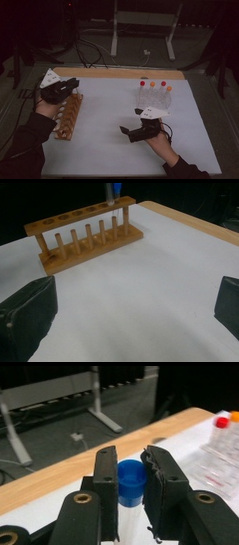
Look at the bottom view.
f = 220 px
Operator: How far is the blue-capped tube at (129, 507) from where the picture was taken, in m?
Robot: approx. 0.097 m
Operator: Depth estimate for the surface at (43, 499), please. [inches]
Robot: approx. 14.9 in
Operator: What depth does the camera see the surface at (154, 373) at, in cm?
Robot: approx. 283.8 cm
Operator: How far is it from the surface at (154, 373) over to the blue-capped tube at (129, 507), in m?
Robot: approx. 2.985 m
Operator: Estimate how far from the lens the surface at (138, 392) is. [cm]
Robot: approx. 241.4 cm
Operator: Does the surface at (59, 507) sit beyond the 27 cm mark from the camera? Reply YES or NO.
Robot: YES
